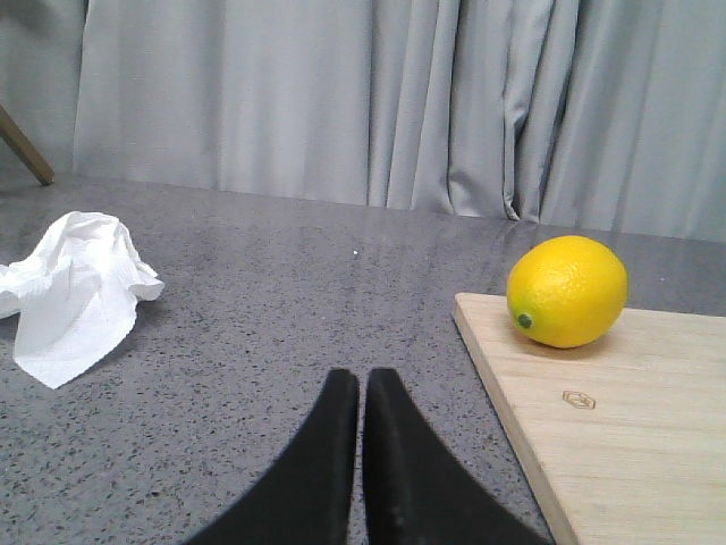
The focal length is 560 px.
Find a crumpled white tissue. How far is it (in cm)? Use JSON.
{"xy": [70, 293], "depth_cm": 34.2}
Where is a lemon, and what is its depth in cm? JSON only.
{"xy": [565, 291], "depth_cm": 32.7}
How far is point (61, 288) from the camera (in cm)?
33.3
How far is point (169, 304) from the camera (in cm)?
39.7
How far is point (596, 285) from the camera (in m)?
0.33
